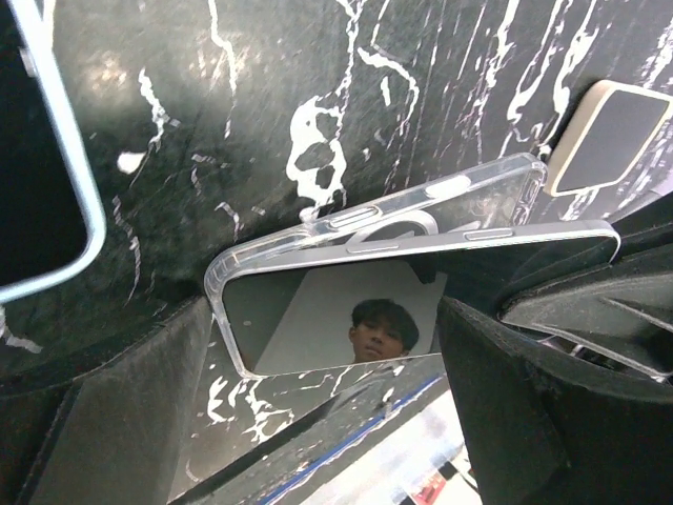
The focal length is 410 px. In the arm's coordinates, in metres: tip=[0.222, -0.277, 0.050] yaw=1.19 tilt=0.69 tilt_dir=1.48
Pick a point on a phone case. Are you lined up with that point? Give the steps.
Phone case: at (491, 195)
Spot straight below the gripper: (322, 305)
Offset right in the picture: about 0.079 m
Offset up in the picture: about 0.022 m
Picture right, in the arm's axes = (cos(yaw), sin(yaw)) = (cos(1.19), sin(1.19)) = (0.372, 0.928)
Picture up, in the arm's axes = (-sin(yaw), cos(yaw)) = (-0.928, 0.372)
Move = offset right * picture right + offset up * picture up = 0.079 * (0.372, 0.928) + 0.022 * (-0.928, 0.372) = (0.009, 0.081) m
Target = tip + move = (0.222, -0.277) + (0.009, 0.081) = (0.231, -0.196) m
Length of the move = sqrt(0.009^2 + 0.081^2) = 0.081 m
Lined up (within 0.02 m)? 0.081 >= 0.02, so no
